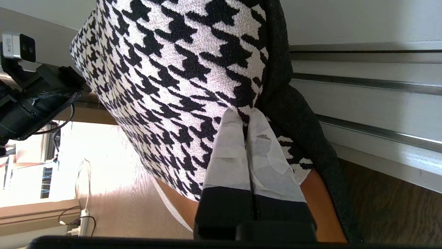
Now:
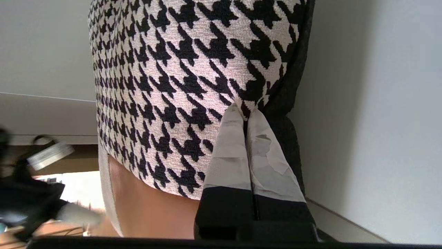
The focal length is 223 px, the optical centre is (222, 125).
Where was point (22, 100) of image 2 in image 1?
[40, 27]
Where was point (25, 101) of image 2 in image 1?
[43, 28]
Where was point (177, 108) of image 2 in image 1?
moved
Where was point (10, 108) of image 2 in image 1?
[28, 33]
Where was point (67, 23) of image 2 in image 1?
out of view
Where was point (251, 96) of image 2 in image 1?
moved
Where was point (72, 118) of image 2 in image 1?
hidden
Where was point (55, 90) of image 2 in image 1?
[73, 21]
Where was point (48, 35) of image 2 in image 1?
out of view
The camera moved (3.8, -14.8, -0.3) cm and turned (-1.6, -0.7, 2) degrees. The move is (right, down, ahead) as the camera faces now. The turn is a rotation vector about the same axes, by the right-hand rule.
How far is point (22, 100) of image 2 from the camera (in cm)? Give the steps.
In image 1: (40, 27)
Lens distortion: small
Without the rotation = (40, 27) rotated by (1.6, 0.7, -2) degrees = (39, 27)
Disparity in y = 27 - 100 = -73 px
Pixels from centre = 27 - 125 = -98 px
Depth = (focal length * move down - pixels from centre * move ahead) / disparity = (223 * (-14.8) - (-98) * (-0.3)) / (-73) = (-3300.4 - 29.4) / (-73) = -3329.8 / (-73) = 45.6 cm
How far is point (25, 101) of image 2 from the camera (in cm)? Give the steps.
In image 1: (43, 28)
Lens distortion: small
Without the rotation = (43, 28) rotated by (1.6, 0.7, -2) degrees = (42, 28)
Disparity in y = 28 - 101 = -73 px
Pixels from centre = 28 - 125 = -97 px
Depth = (focal length * move down - pixels from centre * move ahead) / disparity = (223 * (-14.8) - (-97) * (-0.3)) / (-73) = (-3300.4 - 29.1) / (-73) = -3329.5 / (-73) = 45.6 cm
